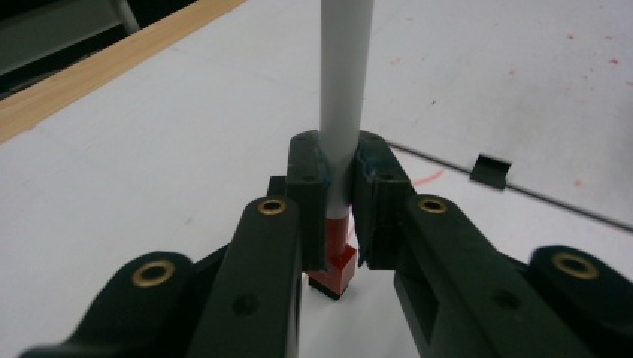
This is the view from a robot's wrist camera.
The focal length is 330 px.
- the spot at pixel (145, 140) camera range: 206 mm
- the marker located at (344, 90) distance from lens: 86 mm
- depth at the spot at pixel (324, 302): 128 mm
